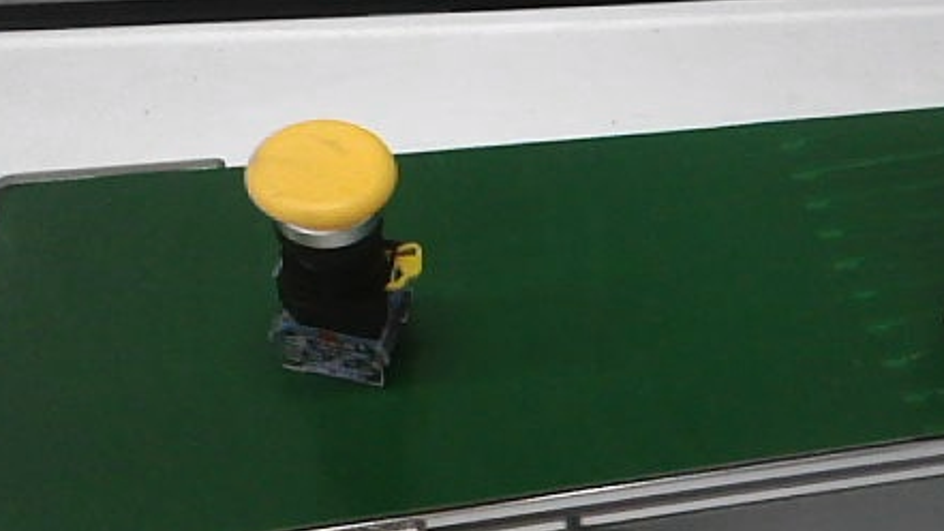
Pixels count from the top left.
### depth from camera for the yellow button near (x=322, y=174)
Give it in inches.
10.6 in from the camera.

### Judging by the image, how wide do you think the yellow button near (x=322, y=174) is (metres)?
roughly 0.038 m

